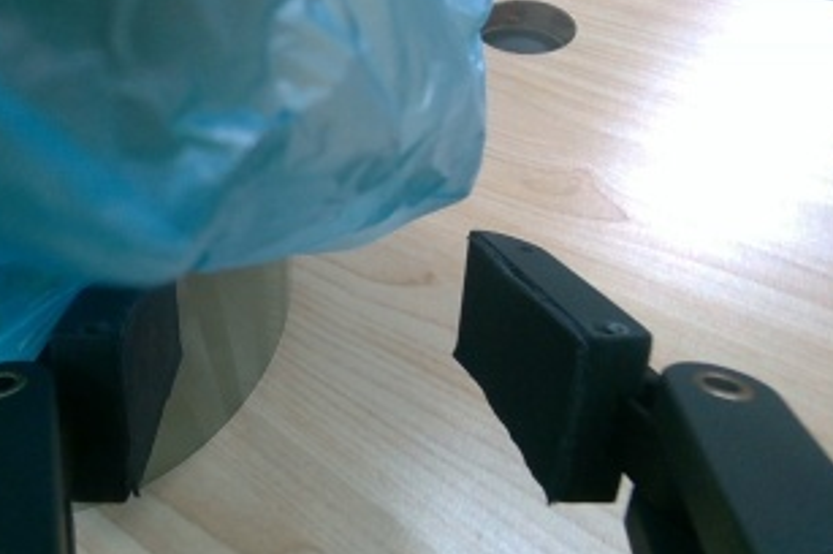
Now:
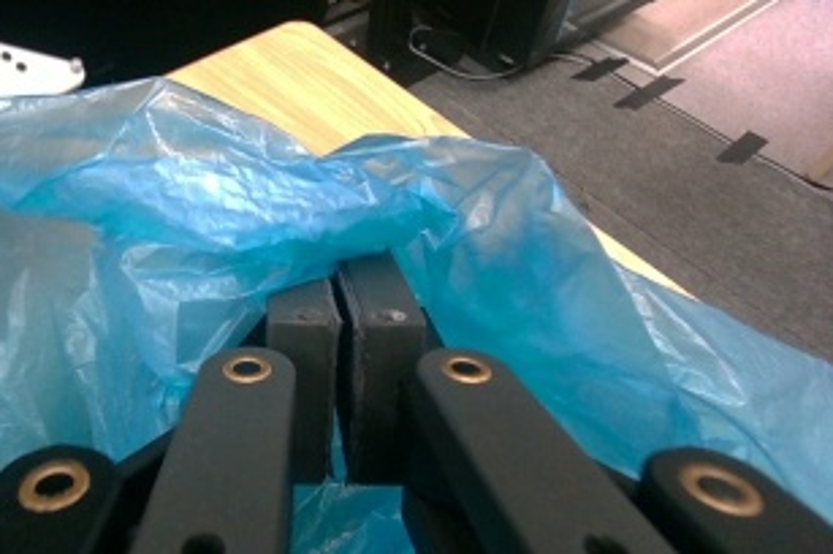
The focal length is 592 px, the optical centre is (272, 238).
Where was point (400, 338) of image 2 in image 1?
on the gripper
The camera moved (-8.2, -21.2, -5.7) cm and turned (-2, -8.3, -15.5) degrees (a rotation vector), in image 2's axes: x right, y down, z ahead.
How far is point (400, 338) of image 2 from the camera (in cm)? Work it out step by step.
Match in image 1: it moves with the camera, so can't triangulate
Depth by eye ≈ 8.0 cm
